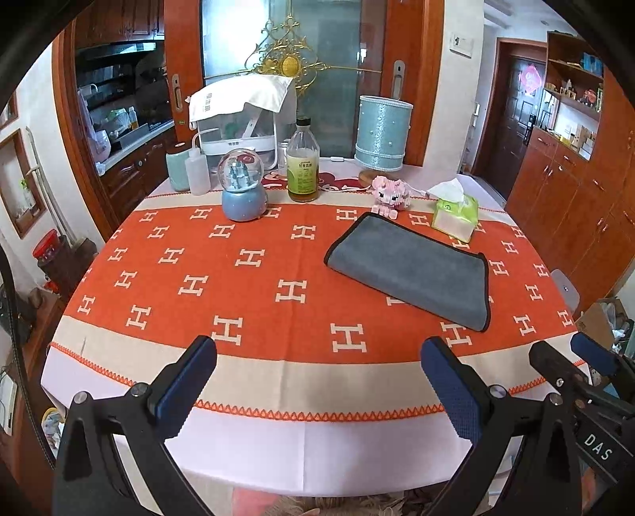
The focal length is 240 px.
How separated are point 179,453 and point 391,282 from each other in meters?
0.39

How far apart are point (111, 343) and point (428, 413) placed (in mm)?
491

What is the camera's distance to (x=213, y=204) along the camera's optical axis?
1.843 feet

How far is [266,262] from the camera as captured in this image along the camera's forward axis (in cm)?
42.3

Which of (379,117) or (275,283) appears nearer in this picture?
(275,283)

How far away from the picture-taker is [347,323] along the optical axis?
343 millimetres

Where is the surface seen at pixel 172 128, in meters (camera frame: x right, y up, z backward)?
(-1.208, 1.180, -1.549)

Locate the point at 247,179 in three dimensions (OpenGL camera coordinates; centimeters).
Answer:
(-14.1, 18.3, -46.2)

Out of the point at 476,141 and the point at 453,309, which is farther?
the point at 476,141

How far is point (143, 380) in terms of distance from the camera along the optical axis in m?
0.26

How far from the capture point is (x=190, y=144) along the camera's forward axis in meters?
0.56

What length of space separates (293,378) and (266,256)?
228mm

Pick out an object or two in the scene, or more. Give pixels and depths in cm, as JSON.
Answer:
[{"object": "green tissue pack", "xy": [455, 214], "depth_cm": 45.9}, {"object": "snow globe", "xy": [243, 190], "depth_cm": 46.0}, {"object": "oil bottle", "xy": [303, 167], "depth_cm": 49.4}, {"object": "covered appliance", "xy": [237, 115], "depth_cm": 57.5}, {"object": "pink toy pig", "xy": [389, 195], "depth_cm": 50.1}, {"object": "blue lamp shade", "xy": [383, 132], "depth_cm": 50.3}]

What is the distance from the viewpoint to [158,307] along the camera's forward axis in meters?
0.35

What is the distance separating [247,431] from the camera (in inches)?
9.19

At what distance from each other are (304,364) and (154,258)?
37.3 centimetres

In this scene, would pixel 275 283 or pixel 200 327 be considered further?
pixel 275 283

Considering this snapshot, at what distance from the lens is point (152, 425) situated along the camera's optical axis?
0.05 m
